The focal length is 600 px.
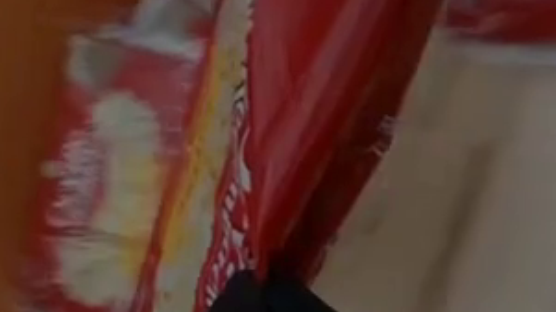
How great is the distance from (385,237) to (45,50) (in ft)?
0.69

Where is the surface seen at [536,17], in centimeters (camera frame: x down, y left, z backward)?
(-6.1, -11.5, -28.6)

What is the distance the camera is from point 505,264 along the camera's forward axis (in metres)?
0.28

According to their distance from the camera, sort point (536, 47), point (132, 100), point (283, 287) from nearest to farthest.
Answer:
point (283, 287)
point (536, 47)
point (132, 100)

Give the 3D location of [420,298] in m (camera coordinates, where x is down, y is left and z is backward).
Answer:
(0.070, -0.069, -0.295)

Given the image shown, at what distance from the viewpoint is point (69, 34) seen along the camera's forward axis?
336 millimetres

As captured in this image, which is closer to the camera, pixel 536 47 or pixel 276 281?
pixel 276 281

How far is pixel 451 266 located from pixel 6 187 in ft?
0.80

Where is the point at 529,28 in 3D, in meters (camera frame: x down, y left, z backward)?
(-0.057, -0.112, -0.287)

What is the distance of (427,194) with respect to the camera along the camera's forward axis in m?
0.30

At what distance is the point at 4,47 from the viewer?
310 mm

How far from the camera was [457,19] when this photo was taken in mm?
305

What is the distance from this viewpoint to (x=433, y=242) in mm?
297

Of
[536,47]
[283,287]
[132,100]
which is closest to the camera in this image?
[283,287]

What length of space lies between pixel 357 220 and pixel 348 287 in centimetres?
3.5

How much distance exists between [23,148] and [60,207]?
0.132ft

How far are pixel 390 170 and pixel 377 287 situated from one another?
0.195 feet

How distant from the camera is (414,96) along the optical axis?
31.3cm

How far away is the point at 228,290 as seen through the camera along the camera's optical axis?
0.10 metres

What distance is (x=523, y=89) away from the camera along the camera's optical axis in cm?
29.0

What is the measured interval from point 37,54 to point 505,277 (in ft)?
0.87

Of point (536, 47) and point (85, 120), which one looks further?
point (85, 120)

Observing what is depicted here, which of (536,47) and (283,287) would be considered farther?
(536,47)
